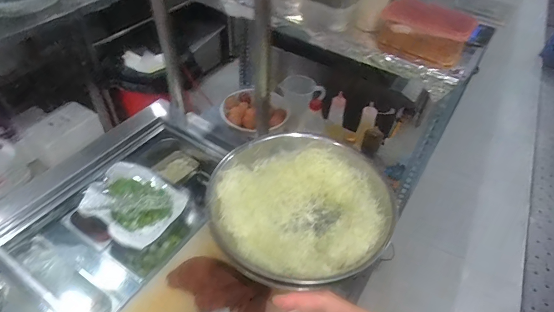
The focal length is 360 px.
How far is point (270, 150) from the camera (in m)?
0.683
